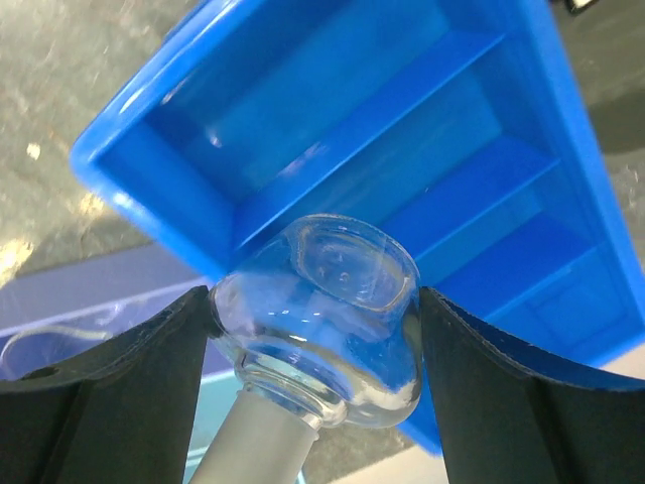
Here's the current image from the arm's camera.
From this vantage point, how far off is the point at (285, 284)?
~13.0 cm
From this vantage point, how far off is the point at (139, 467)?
~8.2 cm
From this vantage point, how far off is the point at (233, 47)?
~22.0 cm
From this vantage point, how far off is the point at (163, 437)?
~9.4 cm
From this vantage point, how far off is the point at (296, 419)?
~11.4 cm
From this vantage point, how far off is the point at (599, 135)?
~29.2 cm
